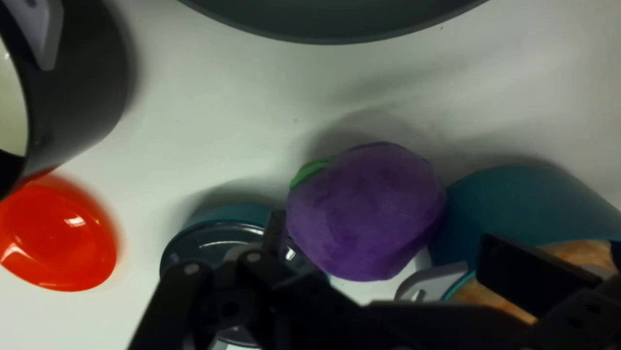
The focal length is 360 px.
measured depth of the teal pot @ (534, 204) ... 16.5 cm
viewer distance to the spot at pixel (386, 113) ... 19.8 cm
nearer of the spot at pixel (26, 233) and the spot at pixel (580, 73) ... The spot at pixel (580, 73)
